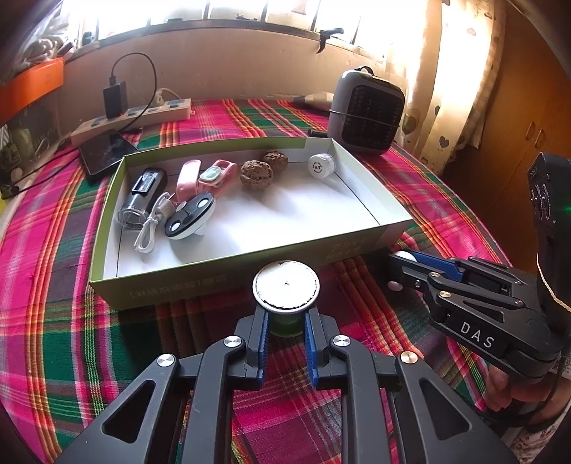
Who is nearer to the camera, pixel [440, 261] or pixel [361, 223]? pixel [440, 261]
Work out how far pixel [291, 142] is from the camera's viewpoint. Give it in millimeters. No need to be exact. approximately 231 mm
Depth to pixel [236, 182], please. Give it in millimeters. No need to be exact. approximately 210 mm
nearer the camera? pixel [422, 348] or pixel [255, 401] pixel [255, 401]
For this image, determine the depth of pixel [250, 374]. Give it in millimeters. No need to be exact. approximately 65 mm
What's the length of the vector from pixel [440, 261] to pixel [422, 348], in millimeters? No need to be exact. approximately 68 mm
